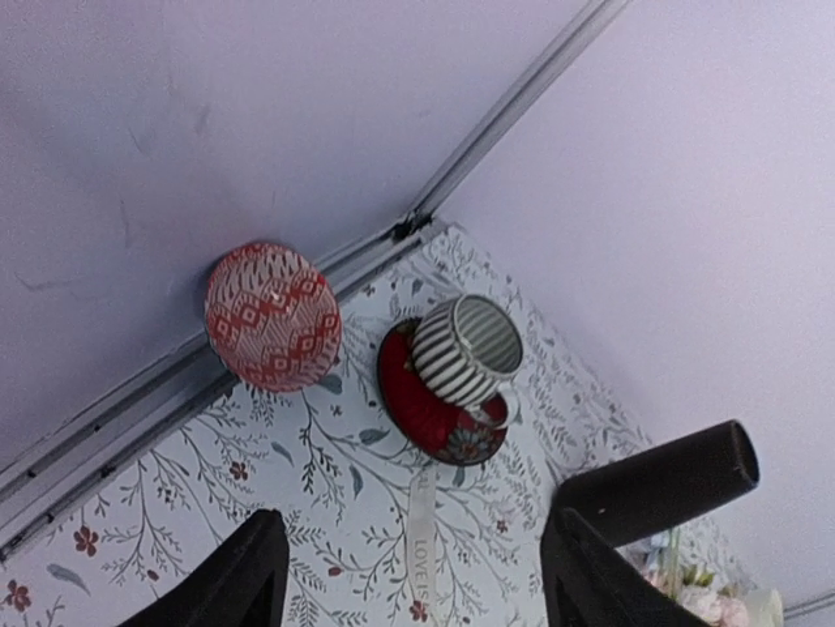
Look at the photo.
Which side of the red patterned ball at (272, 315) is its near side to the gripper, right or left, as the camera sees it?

right

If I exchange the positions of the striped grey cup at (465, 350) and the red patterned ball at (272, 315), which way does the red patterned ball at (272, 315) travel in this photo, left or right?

right

